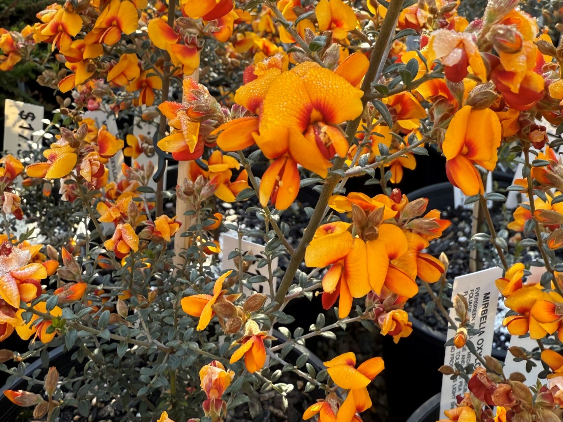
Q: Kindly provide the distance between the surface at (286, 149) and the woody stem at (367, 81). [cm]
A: Around 4.8 cm
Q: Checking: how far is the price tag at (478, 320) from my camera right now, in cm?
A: Around 52.0 cm
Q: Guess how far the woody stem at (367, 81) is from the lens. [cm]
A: Around 36.7 cm
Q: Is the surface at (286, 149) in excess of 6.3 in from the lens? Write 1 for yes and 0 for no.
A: 1
